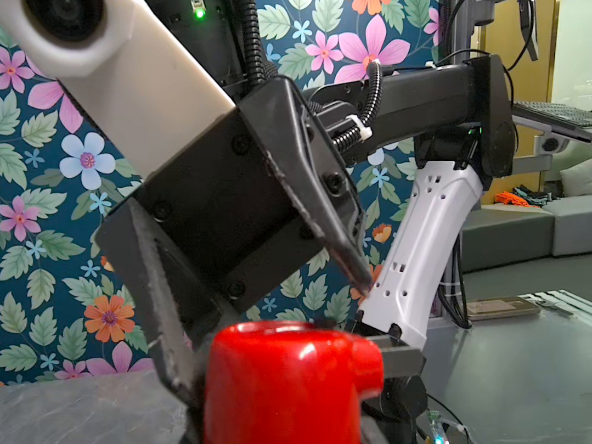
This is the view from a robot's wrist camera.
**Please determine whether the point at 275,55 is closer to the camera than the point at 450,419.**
No.

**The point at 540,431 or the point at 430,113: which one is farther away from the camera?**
The point at 540,431.

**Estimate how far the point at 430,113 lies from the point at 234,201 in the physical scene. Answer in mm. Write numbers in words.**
Two hundred seventy-one millimetres.

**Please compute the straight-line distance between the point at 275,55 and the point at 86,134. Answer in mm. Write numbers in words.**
Three hundred thirty-nine millimetres.

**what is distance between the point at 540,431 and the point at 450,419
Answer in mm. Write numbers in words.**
One hundred six millimetres.

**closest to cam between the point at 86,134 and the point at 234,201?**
The point at 234,201.

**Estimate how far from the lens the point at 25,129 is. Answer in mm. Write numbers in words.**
Five hundred ninety-one millimetres.

